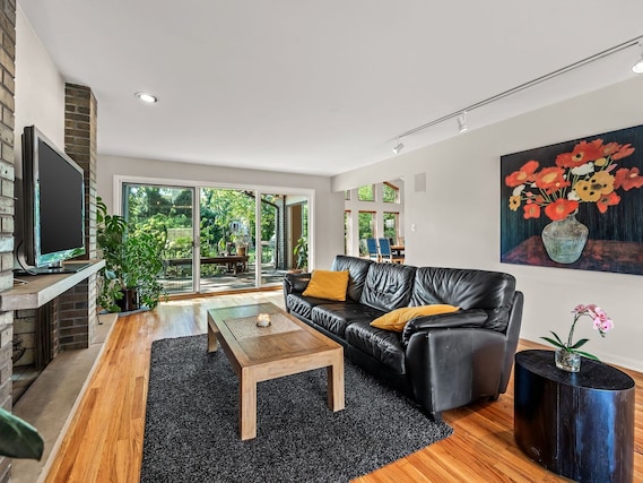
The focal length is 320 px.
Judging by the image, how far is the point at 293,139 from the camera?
4226 millimetres

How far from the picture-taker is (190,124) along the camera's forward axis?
3.58 metres

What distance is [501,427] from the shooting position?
189 centimetres

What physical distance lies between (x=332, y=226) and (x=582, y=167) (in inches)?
179

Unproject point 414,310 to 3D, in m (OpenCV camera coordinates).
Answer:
(0.65, 0.48, 2.26)

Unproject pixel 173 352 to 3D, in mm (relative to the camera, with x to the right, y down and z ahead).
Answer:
(-1384, 1032, 2905)

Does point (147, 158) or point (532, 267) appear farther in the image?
point (147, 158)

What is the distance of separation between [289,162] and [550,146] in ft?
12.0

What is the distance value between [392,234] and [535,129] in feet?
20.7

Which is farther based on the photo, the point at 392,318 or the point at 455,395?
the point at 392,318

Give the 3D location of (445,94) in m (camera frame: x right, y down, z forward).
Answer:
(1.12, -1.33, 2.93)

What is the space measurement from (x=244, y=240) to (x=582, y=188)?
16.4 ft

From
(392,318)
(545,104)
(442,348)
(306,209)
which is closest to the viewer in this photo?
(442,348)

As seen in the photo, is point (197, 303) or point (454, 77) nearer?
point (454, 77)

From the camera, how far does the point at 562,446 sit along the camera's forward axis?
149cm

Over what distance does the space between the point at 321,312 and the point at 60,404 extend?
198 centimetres

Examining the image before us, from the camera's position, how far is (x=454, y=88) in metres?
2.82

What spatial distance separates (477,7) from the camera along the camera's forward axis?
1.82 meters

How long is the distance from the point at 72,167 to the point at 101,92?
39.5 inches

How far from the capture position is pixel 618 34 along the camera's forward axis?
2094mm

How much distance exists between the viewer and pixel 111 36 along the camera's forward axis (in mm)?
1992

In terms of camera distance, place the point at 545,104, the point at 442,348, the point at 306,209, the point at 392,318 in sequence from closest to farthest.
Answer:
the point at 442,348 → the point at 392,318 → the point at 545,104 → the point at 306,209

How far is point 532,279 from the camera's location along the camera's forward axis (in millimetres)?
3379
